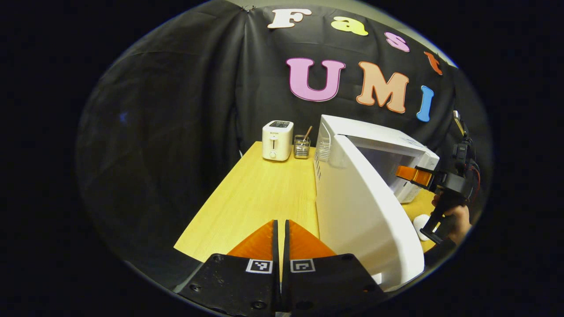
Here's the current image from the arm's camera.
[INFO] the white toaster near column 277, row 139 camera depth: 22.8 inches
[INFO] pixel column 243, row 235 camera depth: 11.5 inches
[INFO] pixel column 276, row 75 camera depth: 26.1 inches
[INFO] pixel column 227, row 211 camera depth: 13.9 inches
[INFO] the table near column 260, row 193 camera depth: 17.1 inches
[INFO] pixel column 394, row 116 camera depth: 23.0 inches
